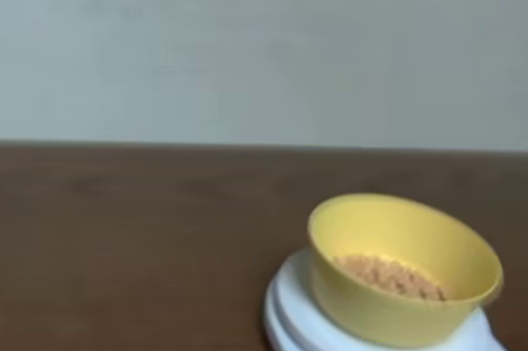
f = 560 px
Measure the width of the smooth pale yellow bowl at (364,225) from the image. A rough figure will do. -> Looks like 11 cm.
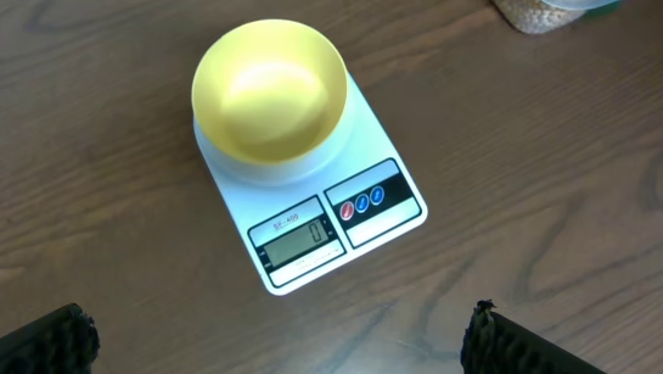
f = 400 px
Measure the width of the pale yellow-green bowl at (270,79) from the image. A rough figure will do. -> Looks like 12 cm.
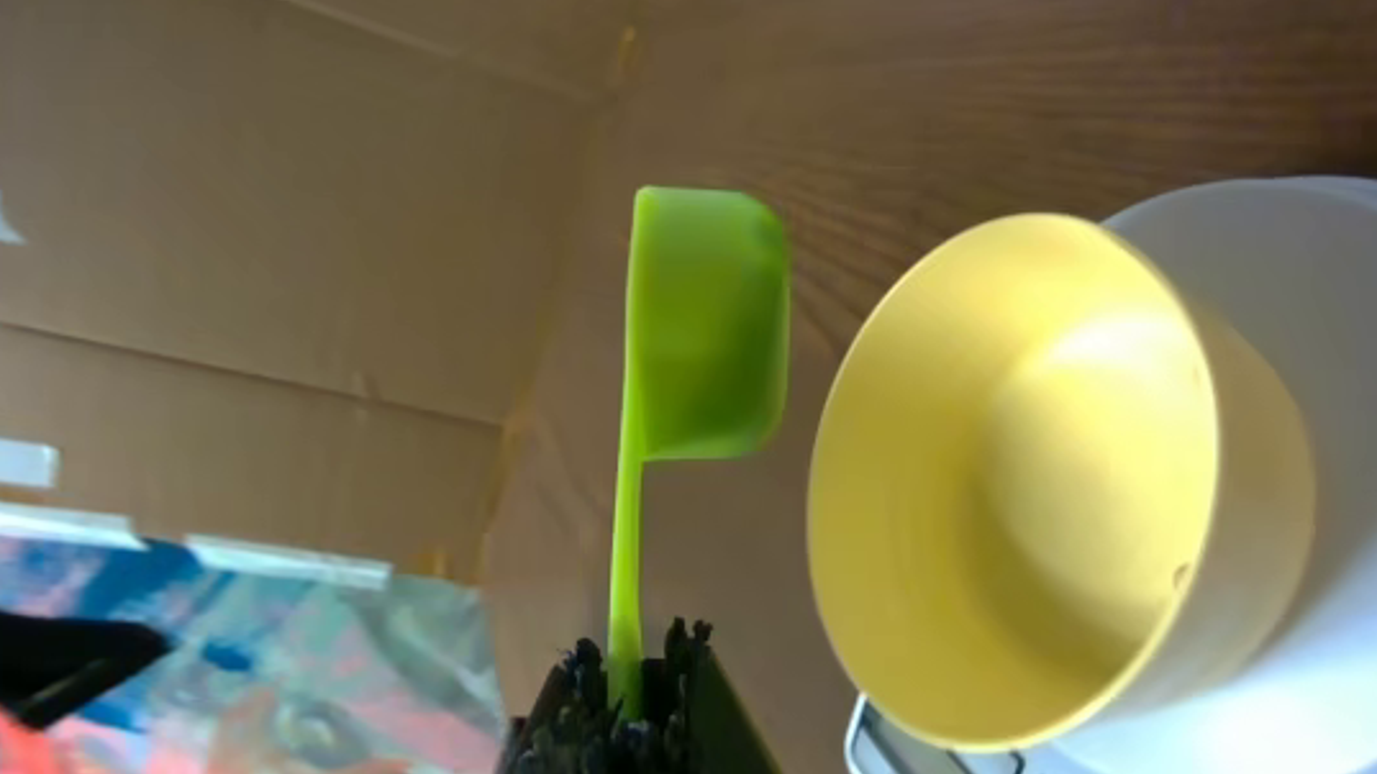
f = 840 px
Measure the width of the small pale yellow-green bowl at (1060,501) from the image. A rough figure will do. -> Looks like 11 cm.
